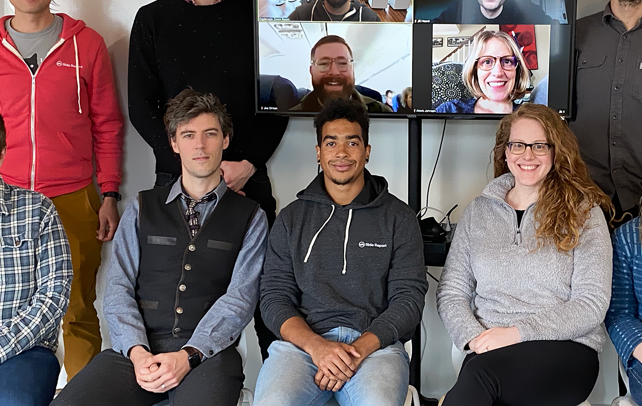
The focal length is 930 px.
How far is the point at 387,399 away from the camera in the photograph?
2.44 metres

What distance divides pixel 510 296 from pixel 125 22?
6.66 ft

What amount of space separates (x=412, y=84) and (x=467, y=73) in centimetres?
20

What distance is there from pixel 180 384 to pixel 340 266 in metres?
0.57

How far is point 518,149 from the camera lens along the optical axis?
8.97ft

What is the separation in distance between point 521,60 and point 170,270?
4.61 feet

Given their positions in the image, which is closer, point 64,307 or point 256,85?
point 64,307

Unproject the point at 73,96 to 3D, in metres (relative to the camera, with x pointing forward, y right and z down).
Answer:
(3.59, -0.90, -0.38)

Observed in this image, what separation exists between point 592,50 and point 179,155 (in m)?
1.49

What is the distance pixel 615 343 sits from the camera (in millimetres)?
2649

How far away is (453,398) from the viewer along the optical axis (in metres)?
2.43

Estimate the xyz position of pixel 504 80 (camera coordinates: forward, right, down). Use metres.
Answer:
(3.24, 0.65, -0.43)

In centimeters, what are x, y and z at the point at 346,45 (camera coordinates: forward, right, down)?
(335, 10, -56)

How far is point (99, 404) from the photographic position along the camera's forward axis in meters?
2.50

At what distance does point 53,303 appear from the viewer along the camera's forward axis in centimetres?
272

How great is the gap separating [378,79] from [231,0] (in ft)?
2.13

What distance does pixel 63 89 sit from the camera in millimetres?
3559

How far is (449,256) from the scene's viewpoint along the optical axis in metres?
2.81

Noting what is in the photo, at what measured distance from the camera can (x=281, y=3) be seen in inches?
133

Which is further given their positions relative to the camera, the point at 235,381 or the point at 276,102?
the point at 276,102
